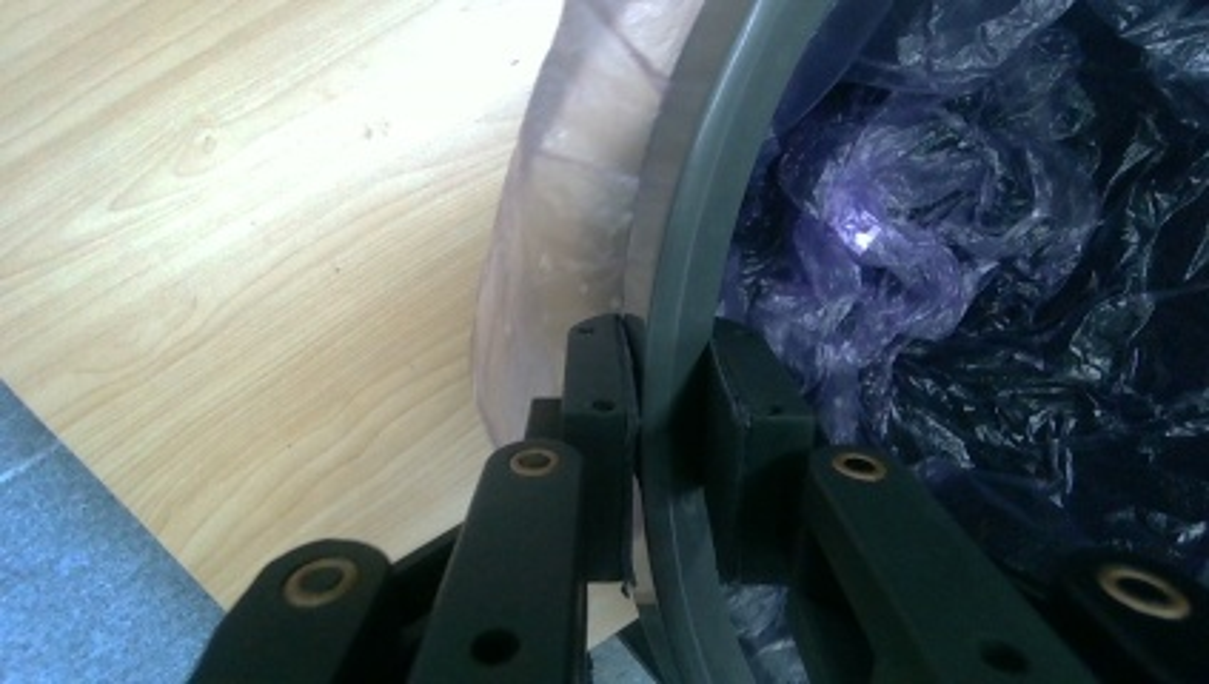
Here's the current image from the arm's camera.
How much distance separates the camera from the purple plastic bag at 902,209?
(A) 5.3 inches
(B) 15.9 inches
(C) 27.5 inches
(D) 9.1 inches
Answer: D
